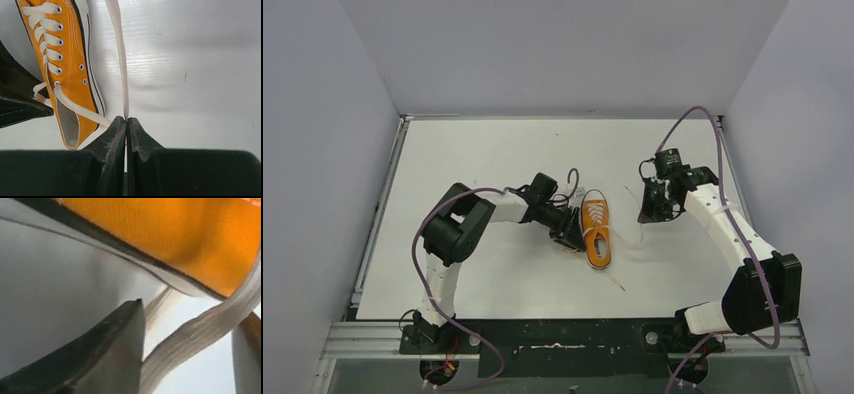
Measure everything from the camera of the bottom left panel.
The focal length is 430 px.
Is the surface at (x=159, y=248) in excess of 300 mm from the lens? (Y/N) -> N
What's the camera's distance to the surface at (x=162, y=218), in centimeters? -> Somewhere near 10.5 cm.
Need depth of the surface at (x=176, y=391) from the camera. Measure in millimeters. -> Roughly 214 mm.
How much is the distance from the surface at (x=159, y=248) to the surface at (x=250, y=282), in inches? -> roughly 1.0 in
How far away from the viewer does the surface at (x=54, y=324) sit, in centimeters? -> 13.7 cm from the camera.
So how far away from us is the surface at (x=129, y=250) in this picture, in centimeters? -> That's 11.6 cm.
